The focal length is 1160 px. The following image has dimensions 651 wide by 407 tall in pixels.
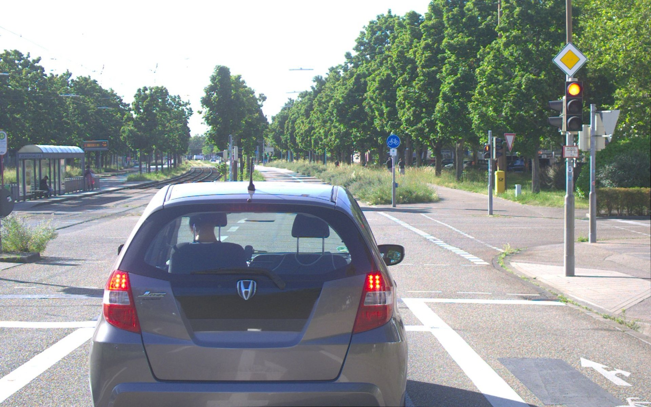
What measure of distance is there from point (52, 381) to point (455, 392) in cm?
306

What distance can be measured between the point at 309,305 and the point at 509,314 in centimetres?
861

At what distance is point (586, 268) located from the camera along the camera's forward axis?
20643 millimetres

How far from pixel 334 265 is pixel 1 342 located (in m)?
5.06

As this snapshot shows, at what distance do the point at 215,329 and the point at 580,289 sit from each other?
40.2ft

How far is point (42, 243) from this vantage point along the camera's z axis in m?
23.0

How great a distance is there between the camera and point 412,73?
78524 mm

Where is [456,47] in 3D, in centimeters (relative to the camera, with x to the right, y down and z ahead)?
(747, -850, 6539)

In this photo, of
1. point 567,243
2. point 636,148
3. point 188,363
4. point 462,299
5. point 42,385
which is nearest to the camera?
point 188,363

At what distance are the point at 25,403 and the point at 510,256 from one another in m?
16.7

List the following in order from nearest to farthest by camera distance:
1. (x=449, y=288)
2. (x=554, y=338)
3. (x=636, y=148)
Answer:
1. (x=554, y=338)
2. (x=449, y=288)
3. (x=636, y=148)

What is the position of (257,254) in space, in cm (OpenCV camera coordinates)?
(-45, 38, 801)

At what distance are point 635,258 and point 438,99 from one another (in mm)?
57969

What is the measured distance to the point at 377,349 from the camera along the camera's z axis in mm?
5789

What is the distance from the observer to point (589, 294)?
16.5 metres

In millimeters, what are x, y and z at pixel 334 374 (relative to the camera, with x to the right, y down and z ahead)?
(56, 855, 5722)

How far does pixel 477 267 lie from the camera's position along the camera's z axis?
70.5 feet

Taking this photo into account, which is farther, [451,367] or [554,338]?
[554,338]

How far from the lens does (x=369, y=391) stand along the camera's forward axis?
5763 millimetres

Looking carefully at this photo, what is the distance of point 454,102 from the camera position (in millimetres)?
66396

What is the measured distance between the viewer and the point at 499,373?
31.2ft

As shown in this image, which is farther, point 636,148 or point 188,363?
point 636,148

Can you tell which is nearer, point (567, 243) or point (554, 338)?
point (554, 338)
